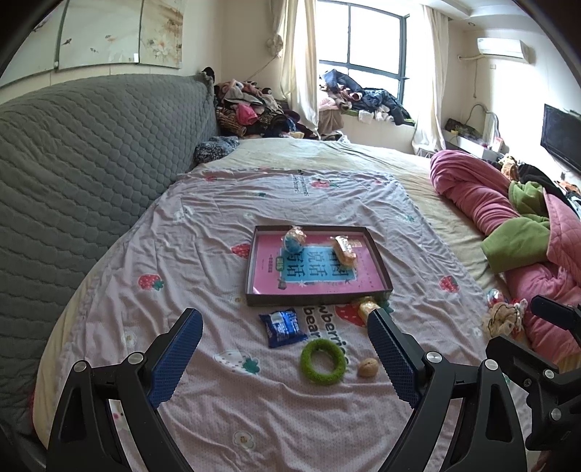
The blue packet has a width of 60mm.
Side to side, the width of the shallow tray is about 319mm.
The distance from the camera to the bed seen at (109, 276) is 431mm.
